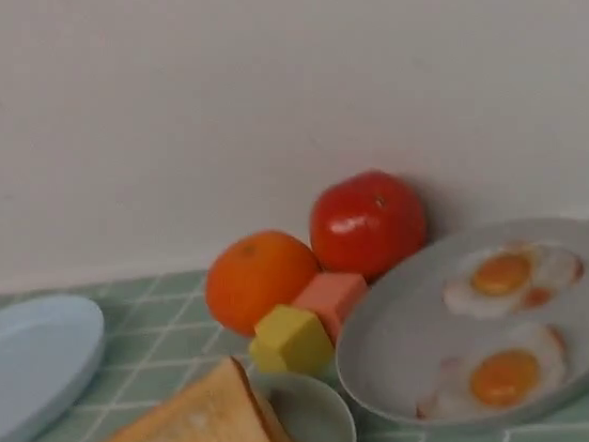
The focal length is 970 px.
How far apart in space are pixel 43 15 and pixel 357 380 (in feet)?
1.12

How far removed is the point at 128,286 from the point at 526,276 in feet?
1.18

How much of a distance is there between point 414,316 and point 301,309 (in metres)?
0.07

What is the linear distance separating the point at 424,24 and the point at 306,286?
18.5 centimetres

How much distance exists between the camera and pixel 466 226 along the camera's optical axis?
67.3 centimetres

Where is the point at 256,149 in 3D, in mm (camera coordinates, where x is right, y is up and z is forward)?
(-27, 51, 704)

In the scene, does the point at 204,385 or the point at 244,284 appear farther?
the point at 244,284

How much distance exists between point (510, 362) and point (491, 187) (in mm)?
163

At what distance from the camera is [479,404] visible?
1.664 feet

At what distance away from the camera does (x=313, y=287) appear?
24.73 inches

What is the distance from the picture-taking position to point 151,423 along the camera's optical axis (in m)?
0.54

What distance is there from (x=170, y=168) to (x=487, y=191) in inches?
9.44

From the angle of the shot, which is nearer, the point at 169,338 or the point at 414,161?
the point at 414,161

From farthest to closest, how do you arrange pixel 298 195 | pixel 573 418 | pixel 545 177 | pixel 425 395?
pixel 298 195 > pixel 545 177 > pixel 425 395 > pixel 573 418

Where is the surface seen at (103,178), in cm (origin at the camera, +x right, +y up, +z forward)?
(-14.3, 3.2, 77.5)

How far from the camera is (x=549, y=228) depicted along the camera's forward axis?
2.001 ft

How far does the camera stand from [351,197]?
2.079 ft

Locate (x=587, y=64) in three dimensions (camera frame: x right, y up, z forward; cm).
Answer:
(17.6, 9.5, 57.1)

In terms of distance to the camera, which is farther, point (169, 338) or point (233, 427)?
point (169, 338)

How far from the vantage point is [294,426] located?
0.56 metres

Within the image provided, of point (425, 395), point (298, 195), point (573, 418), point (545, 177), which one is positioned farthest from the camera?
point (298, 195)

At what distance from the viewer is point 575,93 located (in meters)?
0.58

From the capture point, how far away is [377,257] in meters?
0.63
